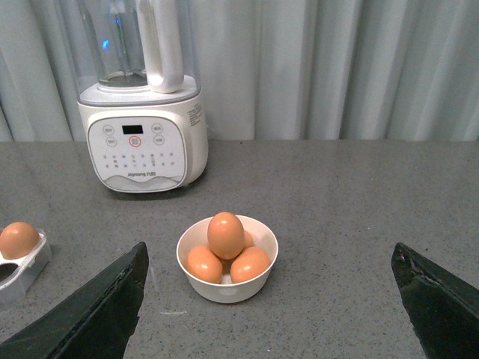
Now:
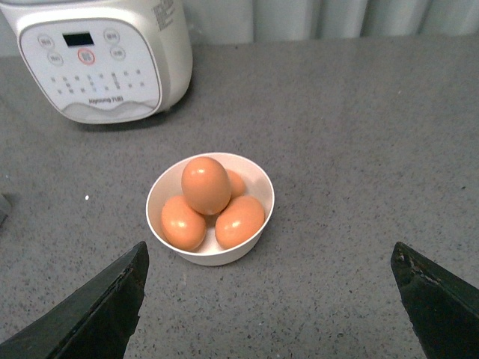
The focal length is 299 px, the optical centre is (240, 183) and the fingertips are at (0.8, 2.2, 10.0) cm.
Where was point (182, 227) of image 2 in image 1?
[204, 266]
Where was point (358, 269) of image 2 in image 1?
[347, 308]
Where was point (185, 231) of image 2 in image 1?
[206, 268]
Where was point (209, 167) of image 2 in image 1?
[230, 219]
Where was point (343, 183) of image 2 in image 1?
[331, 244]
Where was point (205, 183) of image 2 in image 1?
[226, 231]
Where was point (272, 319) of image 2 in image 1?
[278, 346]
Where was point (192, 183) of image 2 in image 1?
[216, 231]
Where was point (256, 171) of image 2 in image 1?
[263, 229]
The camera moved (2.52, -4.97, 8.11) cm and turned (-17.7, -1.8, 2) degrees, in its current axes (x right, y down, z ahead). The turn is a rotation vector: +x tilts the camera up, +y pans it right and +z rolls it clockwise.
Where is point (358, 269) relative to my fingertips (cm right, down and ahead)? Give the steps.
Same point in image 1: (347, 308)
Lens distortion: small
Corrected for the turn = (347, 308) rotated by (17.7, 1.8, -2) degrees = (352, 206)
Shift in y = 206 - 269 = -63 px
Pixels from centre = 206 - 183 = 23 px
Depth = (focal length * move down - pixels from centre * move ahead) / shift = (299 * (-4.97) - 23 * 8.11) / (-63) = (-1486.03 - 186.53) / (-63) = -1672.56 / (-63) = 26.5 cm
Right of the camera ≈ 10.6 cm
Down from the camera ≈ 7.7 cm
Offset = (right, down, depth) - fingertips = (10.6, 7.7, 26.5) - (0.8, 2.2, 10.0) = (9.8, 5.5, 16.5) cm
Between the fingers? no
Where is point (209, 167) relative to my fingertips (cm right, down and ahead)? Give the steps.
Same point in image 1: (230, 219)
Lens distortion: small
Corrected for the turn = (230, 219) rotated by (17.7, 1.8, -2) degrees = (239, 126)
Shift in y = 126 - 167 = -41 px
Pixels from centre = 126 - 183 = -57 px
Depth = (focal length * move down - pixels from centre * move ahead) / shift = (299 * (-4.97) - (-57) * 8.11) / (-41) = (-1486.03 - (-462.27)) / (-41) = -1023.76 / (-41) = 25.0 cm
Right of the camera = (x - centre x) * depth / focal length = (209 - 240) * 25.0 / 299 = -2.6 cm
Down from the camera = (y - centre y) * depth / focal length = (167 - 183) * 25.0 / 299 = -1.3 cm
Offset = (right, down, depth) - fingertips = (-2.6, -1.3, 25.0) - (0.8, 2.2, 10.0) = (-3.4, -3.5, 15.0) cm
Between the fingers? no
